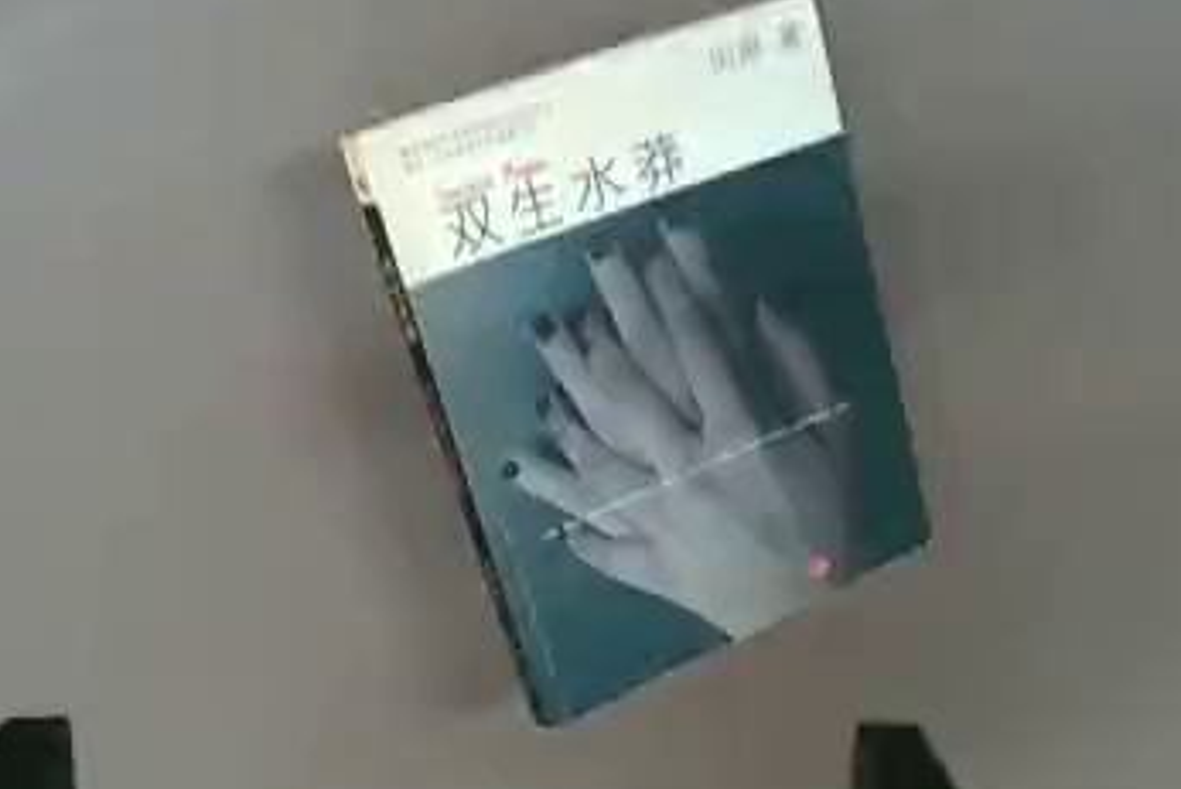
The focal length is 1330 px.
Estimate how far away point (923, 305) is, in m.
0.49
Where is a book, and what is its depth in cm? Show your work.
Pixel: (622, 257)
Edges: (574, 63), (761, 627)
Size in pixels = sqrt((761 - 574)^2 + (627 - 63)^2) = 594 px
Actual size ≈ 20.9 cm
Distance = focal length * actual size / size in pixels = 1330 * 20.9 / 594 = 46.8 cm
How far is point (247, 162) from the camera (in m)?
0.44
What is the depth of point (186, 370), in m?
0.45
